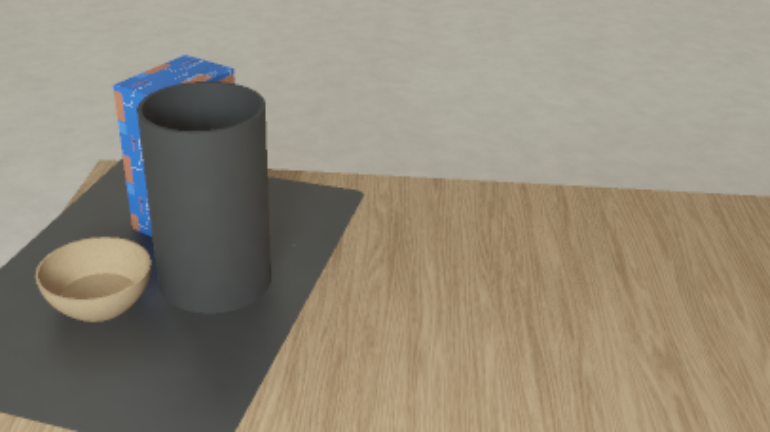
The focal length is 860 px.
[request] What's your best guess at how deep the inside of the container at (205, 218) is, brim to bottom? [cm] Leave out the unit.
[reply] 17
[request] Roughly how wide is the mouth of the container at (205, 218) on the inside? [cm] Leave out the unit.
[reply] 9
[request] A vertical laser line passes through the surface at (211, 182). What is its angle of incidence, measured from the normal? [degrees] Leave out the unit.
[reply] 90
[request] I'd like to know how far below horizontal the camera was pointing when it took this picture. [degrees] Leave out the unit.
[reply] 31
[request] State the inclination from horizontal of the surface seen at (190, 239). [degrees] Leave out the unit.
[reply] 90
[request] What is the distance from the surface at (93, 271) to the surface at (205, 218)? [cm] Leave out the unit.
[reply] 15
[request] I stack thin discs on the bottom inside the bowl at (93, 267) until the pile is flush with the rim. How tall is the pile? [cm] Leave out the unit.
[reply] 3
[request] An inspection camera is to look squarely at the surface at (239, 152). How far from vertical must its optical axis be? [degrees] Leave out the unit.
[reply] 90
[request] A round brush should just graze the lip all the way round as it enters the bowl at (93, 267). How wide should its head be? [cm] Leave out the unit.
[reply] 9
